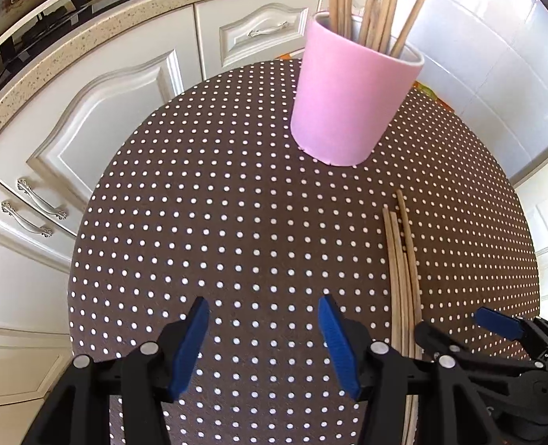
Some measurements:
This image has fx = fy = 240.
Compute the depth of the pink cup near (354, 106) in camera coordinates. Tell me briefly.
Its depth is about 144 millimetres.
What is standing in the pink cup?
Thin wooden sticks
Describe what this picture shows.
Black robot fingers with blue tips reach over a brown polka-dot tablecloth, where some thin wooden sticks lie near a pink cup holding more sticks, with white kitchen cabinets behind.
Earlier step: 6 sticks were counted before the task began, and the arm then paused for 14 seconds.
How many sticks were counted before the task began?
6 sticks were counted before the task began.
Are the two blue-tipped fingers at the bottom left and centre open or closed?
Open
